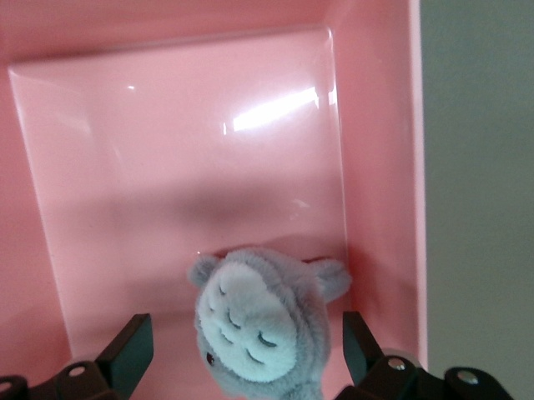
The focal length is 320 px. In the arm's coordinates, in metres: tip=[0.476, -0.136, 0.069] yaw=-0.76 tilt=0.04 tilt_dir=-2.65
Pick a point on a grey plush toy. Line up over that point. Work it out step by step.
Grey plush toy: at (262, 320)
Going straight down, the gripper lands at: (248, 312)
Offset right in the picture: about 0.008 m
Offset up in the picture: about -0.004 m
Picture right, in the arm's axes = (cos(yaw), sin(yaw)) = (cos(-0.76), sin(-0.76)) = (0.725, -0.689)
Picture up, in the arm's axes = (-sin(yaw), cos(yaw)) = (0.689, 0.725)
Move = offset right * picture right + offset up * picture up = 0.008 * (0.725, -0.689) + (-0.004) * (0.689, 0.725) = (0.003, -0.008) m
Target = tip + move = (0.476, -0.136) + (0.003, -0.008) = (0.479, -0.144) m
Distance to move = sqrt(0.003^2 + (-0.008)^2) = 0.009 m
Lined up before the move (within 0.02 m)? 0.009 < 0.02, so yes
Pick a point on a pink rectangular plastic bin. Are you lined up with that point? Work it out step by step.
Pink rectangular plastic bin: at (173, 131)
Going straight down, the gripper lands at: (248, 312)
Offset right in the picture: about -0.053 m
Offset up in the picture: about 0.099 m
Picture right, in the arm's axes = (cos(yaw), sin(yaw)) = (cos(-0.76), sin(-0.76)) = (0.725, -0.689)
Picture up, in the arm's axes = (-sin(yaw), cos(yaw)) = (0.689, 0.725)
Move = offset right * picture right + offset up * picture up = -0.053 * (0.725, -0.689) + 0.099 * (0.689, 0.725) = (0.030, 0.108) m
Target = tip + move = (0.476, -0.136) + (0.030, 0.108) = (0.506, -0.028) m
Distance to move = sqrt(0.030^2 + 0.108^2) = 0.112 m
Lined up (within 0.02 m)? 0.112 >= 0.02, so no
